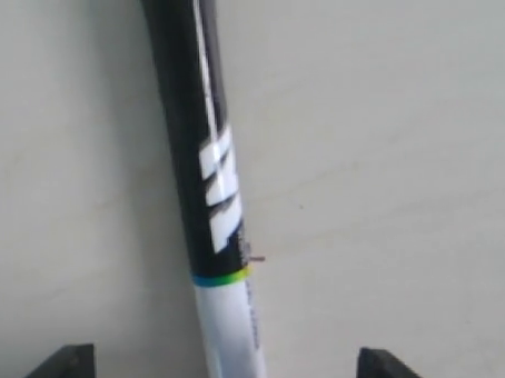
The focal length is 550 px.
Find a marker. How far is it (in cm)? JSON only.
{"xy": [180, 25], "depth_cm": 11.6}
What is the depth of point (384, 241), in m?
0.14
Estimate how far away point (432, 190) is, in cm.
14.0
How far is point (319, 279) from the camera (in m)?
0.15
